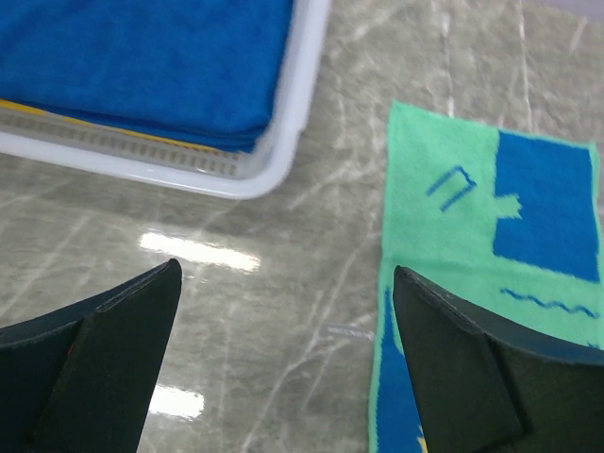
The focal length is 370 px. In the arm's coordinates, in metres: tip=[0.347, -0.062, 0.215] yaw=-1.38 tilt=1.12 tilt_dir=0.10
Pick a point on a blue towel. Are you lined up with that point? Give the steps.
Blue towel: pixel (183, 70)
Going straight down, the gripper lands at: (258, 296)
Offset right in the image ≈ -0.073 m
Offset up in the image ≈ 0.182 m
Image right, in the arm's axes = (cos(yaw), sin(yaw)) = (cos(-1.38), sin(-1.38)) = (0.190, -0.982)
Image up, in the arm's axes = (-sin(yaw), cos(yaw)) = (0.982, 0.190)
Move = offset right · image right + offset up · image up = -0.073 · (0.190, -0.982) + 0.182 · (0.982, 0.190) = (0.165, 0.106) m
Target = tip + move = (0.347, -0.062) + (0.165, 0.106) = (0.512, 0.044) m
Distance to move = √(0.165² + 0.106²) = 0.196 m
Lined up (within 0.02 m)? 0.196 ≥ 0.02, so no
